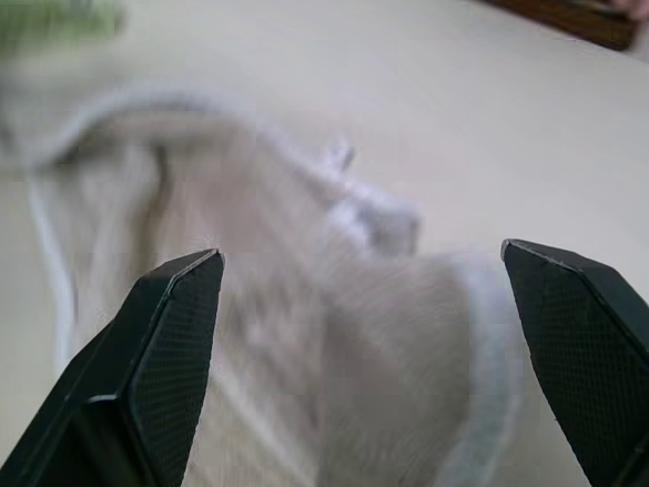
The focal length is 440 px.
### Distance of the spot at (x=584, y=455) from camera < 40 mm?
Nope

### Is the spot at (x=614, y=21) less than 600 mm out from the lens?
Yep

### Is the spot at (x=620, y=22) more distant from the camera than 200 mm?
Yep

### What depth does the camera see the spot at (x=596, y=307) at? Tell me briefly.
70 mm, roughly.

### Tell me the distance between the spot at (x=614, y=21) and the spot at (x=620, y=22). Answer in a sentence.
My estimate is 5 mm.

